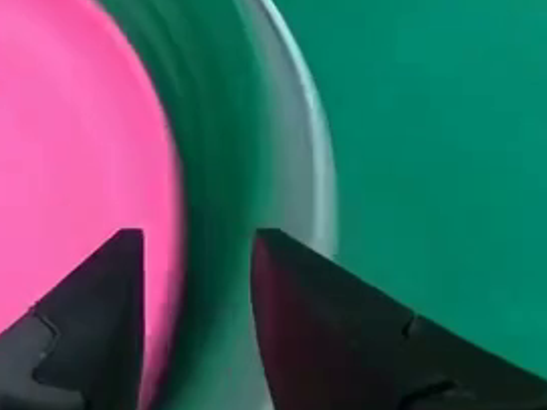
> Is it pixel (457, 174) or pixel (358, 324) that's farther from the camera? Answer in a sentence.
In this photo, of pixel (457, 174) and pixel (358, 324), the more distant one is pixel (457, 174).
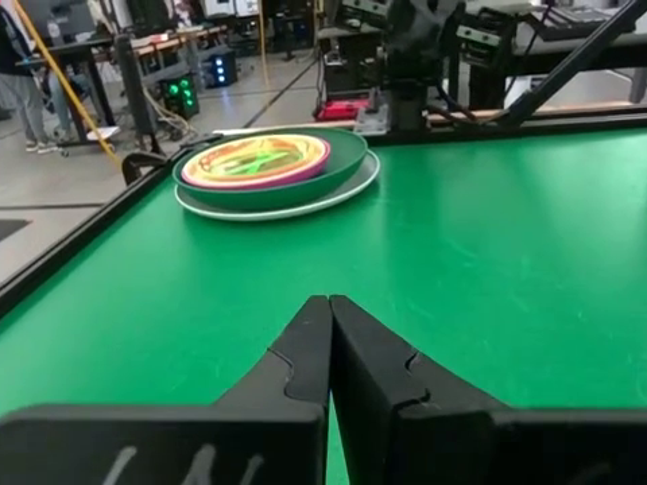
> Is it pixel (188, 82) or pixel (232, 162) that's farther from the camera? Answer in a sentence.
In this photo, of pixel (188, 82) and pixel (232, 162), the more distant one is pixel (188, 82).
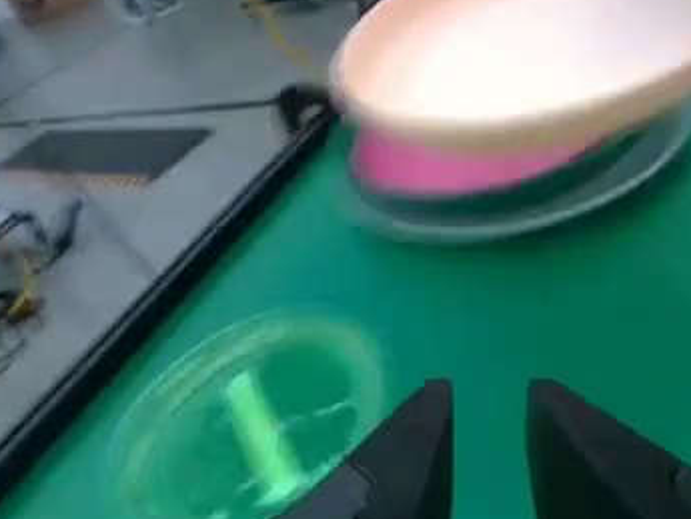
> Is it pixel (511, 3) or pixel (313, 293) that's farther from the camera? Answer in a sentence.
In this photo, of pixel (511, 3) and pixel (313, 293), the more distant one is pixel (313, 293).
